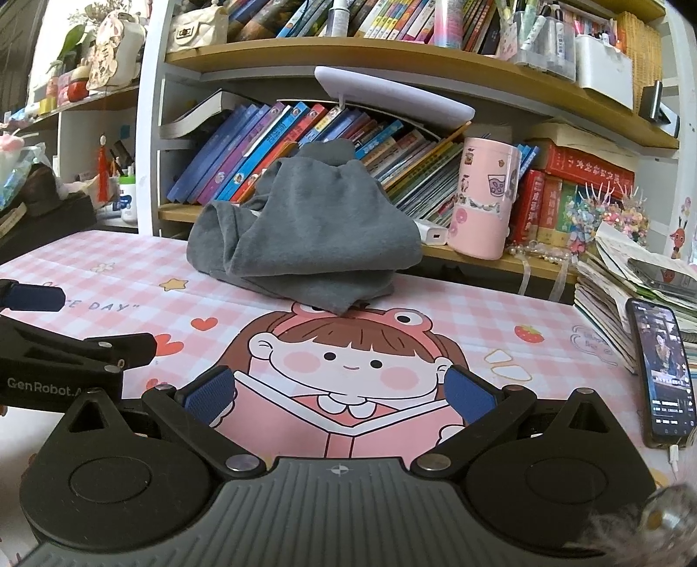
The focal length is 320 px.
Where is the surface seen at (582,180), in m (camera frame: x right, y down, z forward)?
(0.417, -0.185, 0.411)

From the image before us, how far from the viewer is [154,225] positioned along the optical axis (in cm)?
49.7

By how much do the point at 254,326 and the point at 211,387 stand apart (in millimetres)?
176

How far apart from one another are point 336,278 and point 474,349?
0.145 metres

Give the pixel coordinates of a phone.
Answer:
(662, 366)

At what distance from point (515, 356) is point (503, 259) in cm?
20.2

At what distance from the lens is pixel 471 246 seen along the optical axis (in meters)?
0.407

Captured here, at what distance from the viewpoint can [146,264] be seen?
15.04 inches

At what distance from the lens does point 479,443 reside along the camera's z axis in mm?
60

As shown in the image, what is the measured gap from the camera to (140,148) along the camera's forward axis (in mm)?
441

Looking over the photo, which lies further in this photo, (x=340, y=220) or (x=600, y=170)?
(x=600, y=170)

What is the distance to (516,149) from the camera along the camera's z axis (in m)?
0.354

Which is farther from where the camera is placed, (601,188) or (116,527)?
(601,188)

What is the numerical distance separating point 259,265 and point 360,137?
0.289 m

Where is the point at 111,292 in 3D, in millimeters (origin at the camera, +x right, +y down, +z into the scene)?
(-251, 3, 301)

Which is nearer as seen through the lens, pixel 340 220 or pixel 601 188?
pixel 340 220

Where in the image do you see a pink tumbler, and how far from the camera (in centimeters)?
(484, 196), 37.7 centimeters

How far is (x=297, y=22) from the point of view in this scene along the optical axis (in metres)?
0.401

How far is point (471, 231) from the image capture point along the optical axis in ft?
1.314
